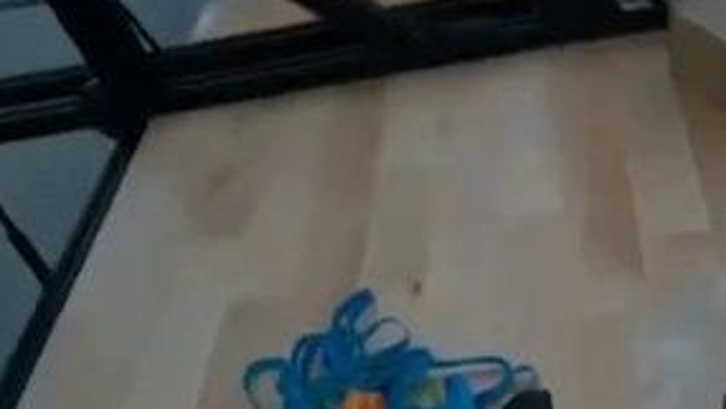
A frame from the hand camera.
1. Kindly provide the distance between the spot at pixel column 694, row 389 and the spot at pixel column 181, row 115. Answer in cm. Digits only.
49
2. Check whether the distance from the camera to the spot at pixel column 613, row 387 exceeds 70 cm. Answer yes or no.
no
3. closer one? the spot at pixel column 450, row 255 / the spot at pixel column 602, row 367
spot at pixel column 602, row 367
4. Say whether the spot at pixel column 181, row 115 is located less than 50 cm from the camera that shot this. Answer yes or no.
no
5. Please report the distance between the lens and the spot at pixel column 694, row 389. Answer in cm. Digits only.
38
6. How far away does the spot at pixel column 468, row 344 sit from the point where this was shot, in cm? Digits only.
45
